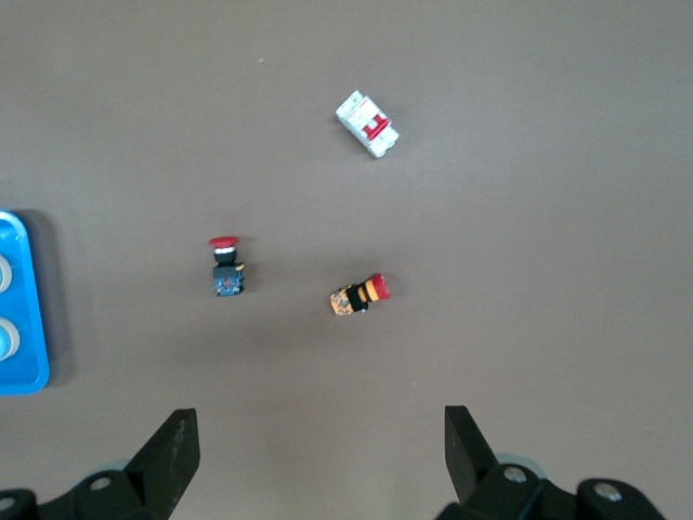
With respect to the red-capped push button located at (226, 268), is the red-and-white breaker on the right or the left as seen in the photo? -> right
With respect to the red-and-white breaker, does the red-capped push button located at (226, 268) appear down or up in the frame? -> down
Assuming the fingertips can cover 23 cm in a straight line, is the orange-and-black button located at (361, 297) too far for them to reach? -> yes
